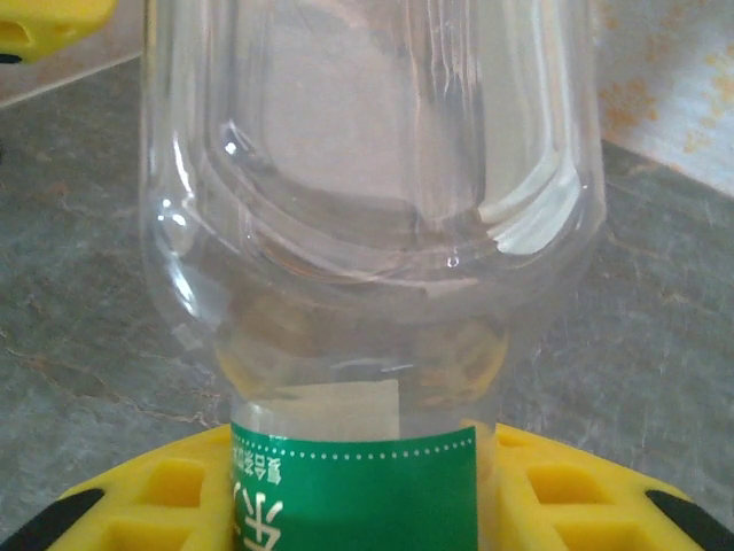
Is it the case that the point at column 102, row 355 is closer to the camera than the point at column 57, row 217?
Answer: Yep
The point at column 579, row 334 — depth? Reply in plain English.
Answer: Approximately 0.323 meters.
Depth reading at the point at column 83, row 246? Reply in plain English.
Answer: It's about 0.367 meters away.
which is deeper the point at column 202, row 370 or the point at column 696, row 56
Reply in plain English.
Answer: It would be the point at column 696, row 56.
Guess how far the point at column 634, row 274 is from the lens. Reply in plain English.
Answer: 0.358 meters from the camera.
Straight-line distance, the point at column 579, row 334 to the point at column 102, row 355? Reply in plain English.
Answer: Around 0.337 meters.
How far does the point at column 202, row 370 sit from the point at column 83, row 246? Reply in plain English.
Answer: About 0.165 meters.
